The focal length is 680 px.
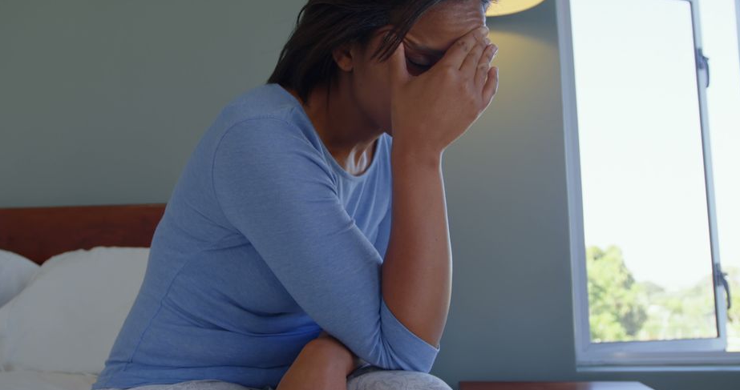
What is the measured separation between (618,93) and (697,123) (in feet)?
0.94

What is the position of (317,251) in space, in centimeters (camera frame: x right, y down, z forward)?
(-6, 7, 79)

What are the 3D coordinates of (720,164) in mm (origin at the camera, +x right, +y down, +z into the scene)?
(1187, -103, 2349)

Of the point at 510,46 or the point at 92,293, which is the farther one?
the point at 510,46

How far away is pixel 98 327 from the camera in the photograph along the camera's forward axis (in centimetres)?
166

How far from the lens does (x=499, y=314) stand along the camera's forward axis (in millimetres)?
2096

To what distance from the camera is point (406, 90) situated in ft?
2.98

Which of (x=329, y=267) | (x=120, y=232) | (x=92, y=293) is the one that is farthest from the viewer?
(x=120, y=232)

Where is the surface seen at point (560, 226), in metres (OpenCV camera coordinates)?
(0.58, 0.10, 2.10)

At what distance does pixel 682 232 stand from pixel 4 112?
90.7 inches

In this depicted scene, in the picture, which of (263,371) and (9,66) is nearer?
(263,371)

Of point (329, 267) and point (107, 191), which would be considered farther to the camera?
point (107, 191)

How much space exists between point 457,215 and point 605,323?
2.08ft

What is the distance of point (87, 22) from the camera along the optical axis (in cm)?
227

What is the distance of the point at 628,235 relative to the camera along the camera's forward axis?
232 centimetres

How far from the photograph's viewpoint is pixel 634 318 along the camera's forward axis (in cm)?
228

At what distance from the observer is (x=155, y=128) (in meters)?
2.21

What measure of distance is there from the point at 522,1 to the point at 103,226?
1.42m

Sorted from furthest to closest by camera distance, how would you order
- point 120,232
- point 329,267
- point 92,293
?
point 120,232, point 92,293, point 329,267

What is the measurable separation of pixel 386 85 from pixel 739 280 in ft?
6.08

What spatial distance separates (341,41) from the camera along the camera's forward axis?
0.94 metres

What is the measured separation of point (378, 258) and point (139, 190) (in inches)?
60.0

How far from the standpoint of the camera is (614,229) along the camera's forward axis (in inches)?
91.0
